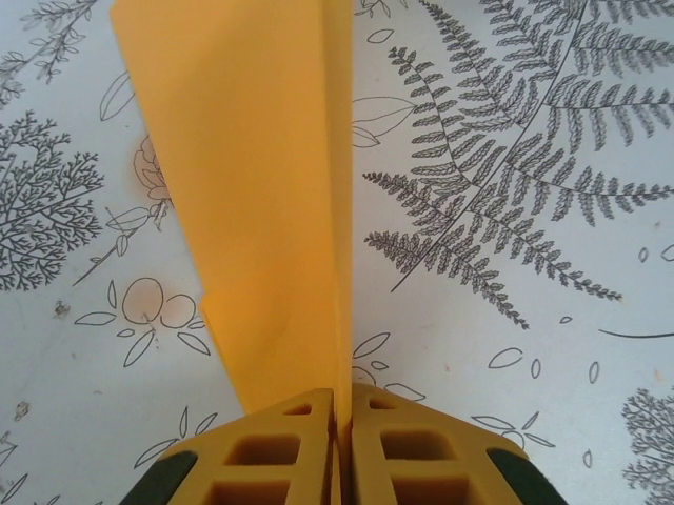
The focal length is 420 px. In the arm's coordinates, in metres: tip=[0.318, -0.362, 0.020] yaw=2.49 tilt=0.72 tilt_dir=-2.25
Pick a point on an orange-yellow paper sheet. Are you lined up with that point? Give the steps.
Orange-yellow paper sheet: pixel (242, 81)
Going straight down, the gripper lands at: (340, 402)
Error right in the image: about -0.025 m
Error up in the image: about 0.088 m
Image right, in the arm's axes = (cos(yaw), sin(yaw)) = (cos(2.49), sin(2.49)) = (-0.795, 0.606)
Image up, in the arm's axes = (-sin(yaw), cos(yaw)) = (-0.606, -0.795)
Move = error right * image right + error up * image up = -0.025 * (-0.795, 0.606) + 0.088 * (-0.606, -0.795) = (-0.033, -0.085) m
New position = tip + move = (0.318, -0.362) + (-0.033, -0.085) = (0.285, -0.447) m
Length of the move = sqrt((-0.033)^2 + (-0.085)^2) = 0.091 m
Lined up (within 0.02 m)? 0.091 >= 0.02, so no
